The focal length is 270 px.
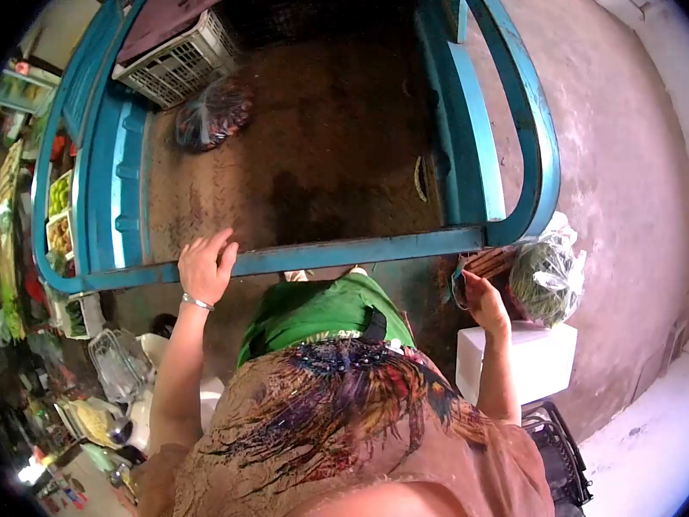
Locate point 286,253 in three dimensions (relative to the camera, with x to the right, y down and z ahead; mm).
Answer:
(-89, -8, 406)

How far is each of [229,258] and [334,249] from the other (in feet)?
0.544

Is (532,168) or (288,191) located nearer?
(532,168)

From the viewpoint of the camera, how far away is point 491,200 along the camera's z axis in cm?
37.0

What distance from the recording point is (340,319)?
0.402 meters

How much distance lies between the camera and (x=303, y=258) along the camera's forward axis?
406 millimetres

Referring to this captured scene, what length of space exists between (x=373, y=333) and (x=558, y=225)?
1.220 meters

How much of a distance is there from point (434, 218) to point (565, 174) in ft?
3.671

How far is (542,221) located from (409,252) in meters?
0.206

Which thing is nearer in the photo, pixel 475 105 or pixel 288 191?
pixel 475 105

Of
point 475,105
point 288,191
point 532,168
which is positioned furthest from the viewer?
point 288,191

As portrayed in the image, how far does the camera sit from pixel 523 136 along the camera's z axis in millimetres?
234

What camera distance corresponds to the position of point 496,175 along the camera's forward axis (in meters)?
0.365

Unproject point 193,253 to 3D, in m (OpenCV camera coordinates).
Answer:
(-0.248, -0.008, 0.383)

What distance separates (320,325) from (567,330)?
3.702 ft

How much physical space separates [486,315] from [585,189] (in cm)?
125.0

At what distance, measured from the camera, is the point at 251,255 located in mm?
397

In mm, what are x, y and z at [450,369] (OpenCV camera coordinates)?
(537, 575, 1202)

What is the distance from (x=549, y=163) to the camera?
0.218 m

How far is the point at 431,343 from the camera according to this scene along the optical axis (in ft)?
4.103

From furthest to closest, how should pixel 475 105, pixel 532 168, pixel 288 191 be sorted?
pixel 288 191 > pixel 475 105 > pixel 532 168

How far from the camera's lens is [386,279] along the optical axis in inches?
51.70

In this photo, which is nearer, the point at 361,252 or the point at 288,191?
the point at 361,252
